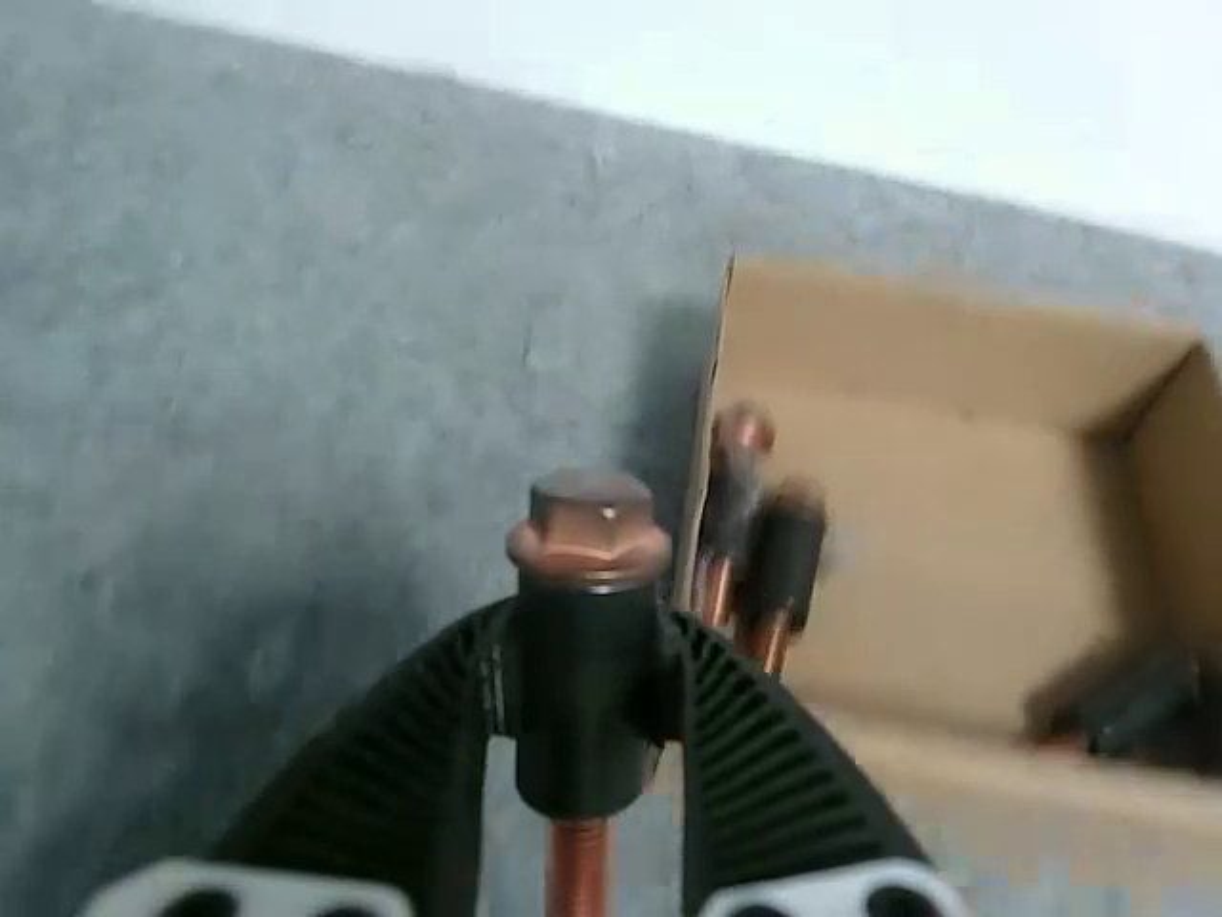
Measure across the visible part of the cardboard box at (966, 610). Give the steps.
Physical size ≈ 16.6 cm
Edge pixels: (929, 839), (1016, 307)
Apparent size = sqrt((1016 - 929)^2 + (839 - 307)^2) = 539 px
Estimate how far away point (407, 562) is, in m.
0.258
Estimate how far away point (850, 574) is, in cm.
26.9
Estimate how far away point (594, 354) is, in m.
0.320
